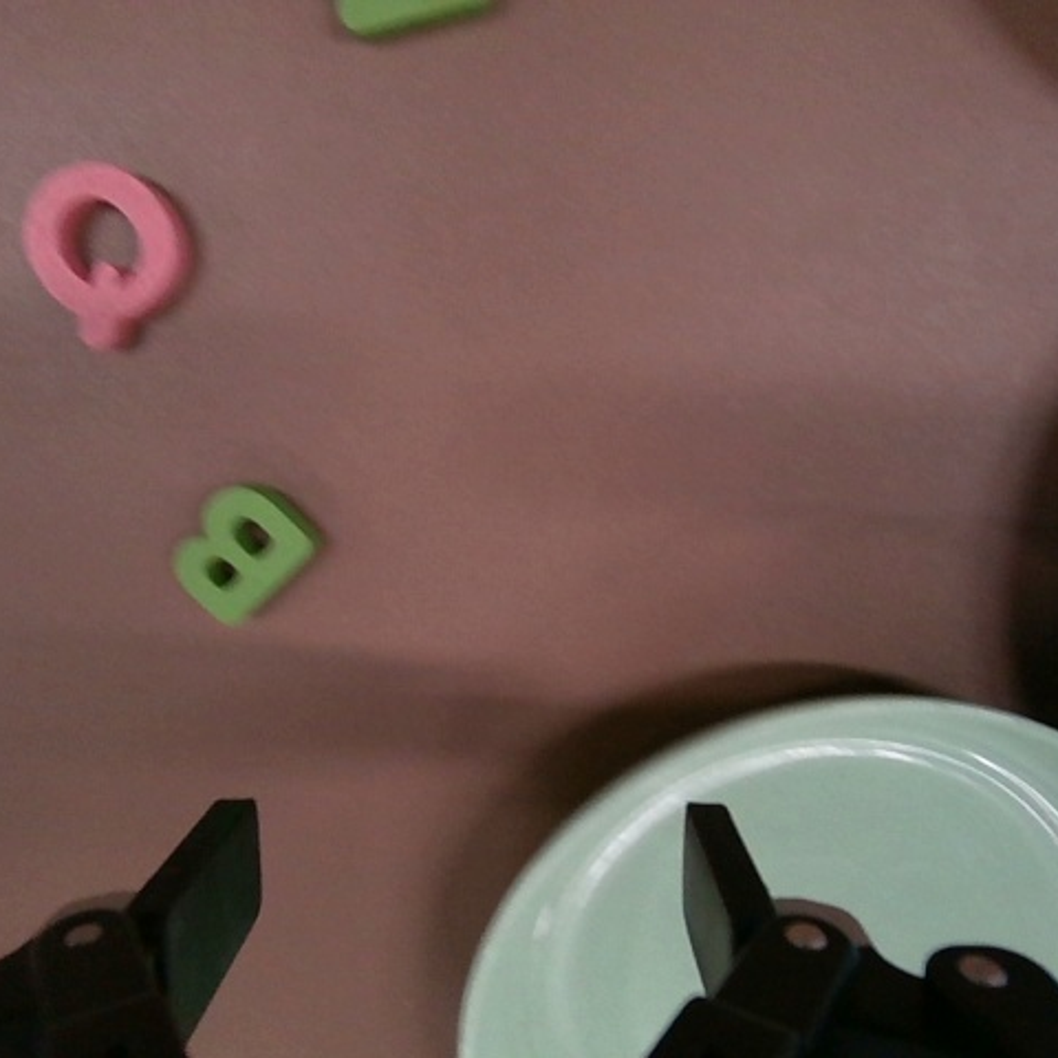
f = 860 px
<question>Rotating the picture 90 degrees counterclockwise, which would sit farther right, the pink letter at (111, 298) or the small chunky green toy letter at (258, 541)?
[A] the pink letter
[B] the small chunky green toy letter</question>
<answer>[B]</answer>
<question>If this image were projected onto a see-through screen, is the small chunky green toy letter at (258, 541) on the left or right for viewers on the projector's side?
[A] right
[B] left</question>
<answer>[B]</answer>
<question>Would the small chunky green toy letter at (258, 541) be left of centre in a horizontally flipped copy of this image?
[A] no
[B] yes</question>
<answer>[A]</answer>
